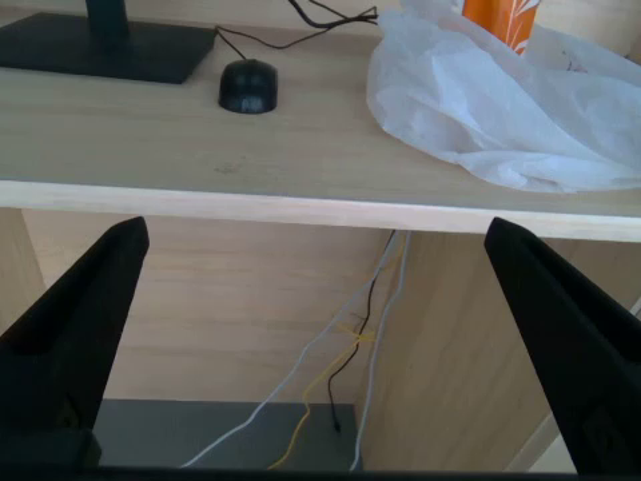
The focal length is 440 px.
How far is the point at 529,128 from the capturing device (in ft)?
0.947

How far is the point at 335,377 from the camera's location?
104.0 cm

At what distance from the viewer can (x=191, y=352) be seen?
96.5 centimetres

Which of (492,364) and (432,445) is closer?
(492,364)

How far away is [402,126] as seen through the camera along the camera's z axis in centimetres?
32.9

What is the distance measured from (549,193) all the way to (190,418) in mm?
984

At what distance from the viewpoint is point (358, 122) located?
1.160ft

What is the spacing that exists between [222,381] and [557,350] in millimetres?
1033

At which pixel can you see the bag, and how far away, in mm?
[529,92], 289 mm

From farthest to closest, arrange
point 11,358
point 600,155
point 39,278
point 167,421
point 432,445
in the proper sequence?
1. point 167,421
2. point 39,278
3. point 432,445
4. point 600,155
5. point 11,358

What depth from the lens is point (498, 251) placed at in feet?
0.417

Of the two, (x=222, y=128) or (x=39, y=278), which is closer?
(x=222, y=128)

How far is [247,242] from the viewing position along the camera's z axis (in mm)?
802

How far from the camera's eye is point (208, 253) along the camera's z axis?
31.83 inches

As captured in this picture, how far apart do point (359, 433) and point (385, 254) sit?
1.602 ft

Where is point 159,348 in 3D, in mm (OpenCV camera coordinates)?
(-370, 246, 952)

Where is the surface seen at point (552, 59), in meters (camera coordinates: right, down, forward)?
(0.234, -0.184, 0.454)

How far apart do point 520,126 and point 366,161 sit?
0.101m
